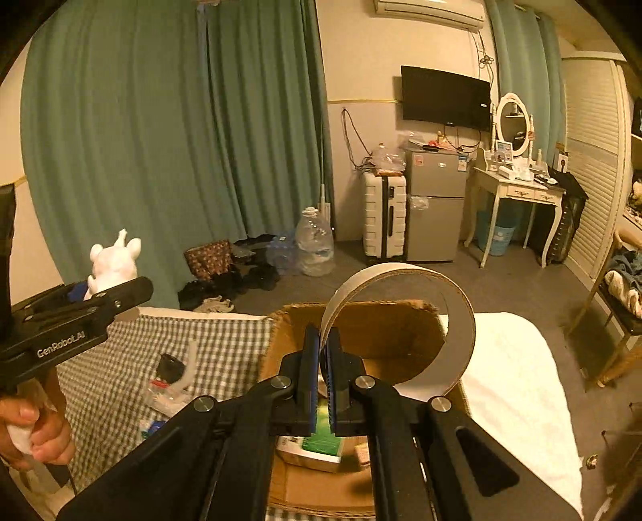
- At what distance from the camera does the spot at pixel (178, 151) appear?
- Around 1365 mm.
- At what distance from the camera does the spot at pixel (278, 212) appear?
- Around 2069 mm.
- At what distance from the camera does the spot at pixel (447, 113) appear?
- Around 1346 mm.
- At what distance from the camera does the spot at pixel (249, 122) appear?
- Around 1599 mm.
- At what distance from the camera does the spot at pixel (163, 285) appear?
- Around 1270 mm.
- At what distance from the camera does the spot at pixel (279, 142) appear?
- Around 1718 mm.
